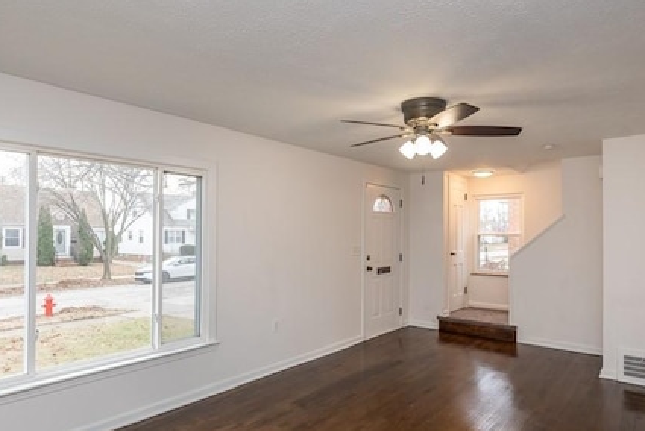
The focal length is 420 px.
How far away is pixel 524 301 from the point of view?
564cm

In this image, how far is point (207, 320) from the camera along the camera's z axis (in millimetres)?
3912

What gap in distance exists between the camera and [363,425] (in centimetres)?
320

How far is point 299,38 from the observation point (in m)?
2.24

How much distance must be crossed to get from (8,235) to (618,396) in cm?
509

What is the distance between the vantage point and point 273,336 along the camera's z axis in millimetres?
4521

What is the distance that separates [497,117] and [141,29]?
2.72 meters

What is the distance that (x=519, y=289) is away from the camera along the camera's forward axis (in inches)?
224

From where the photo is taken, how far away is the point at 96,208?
3.30m

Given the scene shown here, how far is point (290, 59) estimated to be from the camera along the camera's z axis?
8.22 feet

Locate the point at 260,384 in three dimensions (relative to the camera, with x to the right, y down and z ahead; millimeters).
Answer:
(-608, 1671, 4127)

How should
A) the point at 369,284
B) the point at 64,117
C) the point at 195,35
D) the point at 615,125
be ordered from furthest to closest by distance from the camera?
the point at 369,284 → the point at 615,125 → the point at 64,117 → the point at 195,35

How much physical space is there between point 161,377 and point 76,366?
25.8 inches

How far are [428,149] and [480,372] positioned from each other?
2.70m

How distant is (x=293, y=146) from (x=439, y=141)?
210 cm

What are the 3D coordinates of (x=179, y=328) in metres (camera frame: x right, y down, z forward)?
(-1.27, 1.02, 3.79)

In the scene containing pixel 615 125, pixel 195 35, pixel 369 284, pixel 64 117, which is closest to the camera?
pixel 195 35

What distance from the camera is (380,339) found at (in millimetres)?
5872

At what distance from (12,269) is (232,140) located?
6.83 ft

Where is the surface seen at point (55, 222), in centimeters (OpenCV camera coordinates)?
(-189, 5, 307)

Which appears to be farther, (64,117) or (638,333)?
(638,333)

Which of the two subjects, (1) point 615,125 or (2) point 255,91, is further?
(1) point 615,125

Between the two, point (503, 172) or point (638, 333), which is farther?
point (503, 172)
